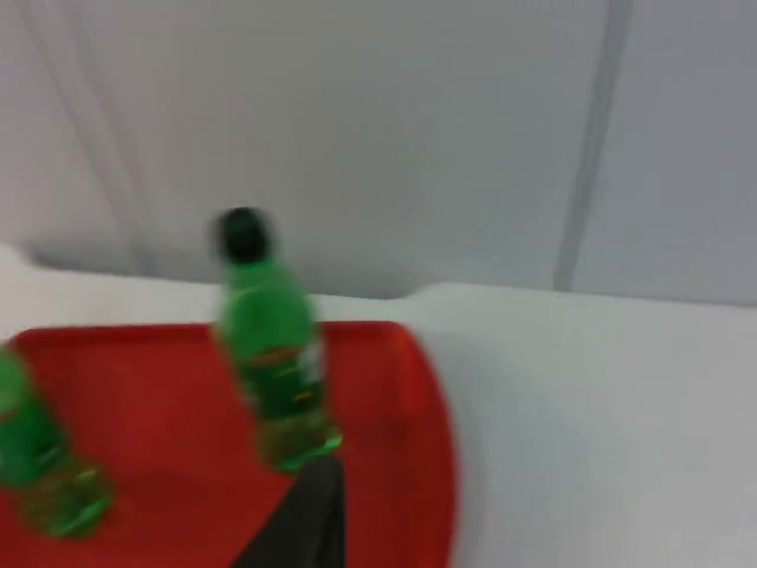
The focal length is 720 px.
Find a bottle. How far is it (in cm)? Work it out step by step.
Location: (269, 337)
Opposite edges: (226, 353), (315, 322)
Size in the image = √((315 - 226)² + (353 - 322)²) = 94 px
True size ≈ 5.5 cm
Distance from the camera = focal length × true size / size in the image = 720 × 5.5 / 94 = 42.1 cm
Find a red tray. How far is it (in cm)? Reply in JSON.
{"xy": [140, 395], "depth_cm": 59.6}
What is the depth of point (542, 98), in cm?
48.4
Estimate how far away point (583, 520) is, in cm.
51.5
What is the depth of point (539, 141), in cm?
51.4
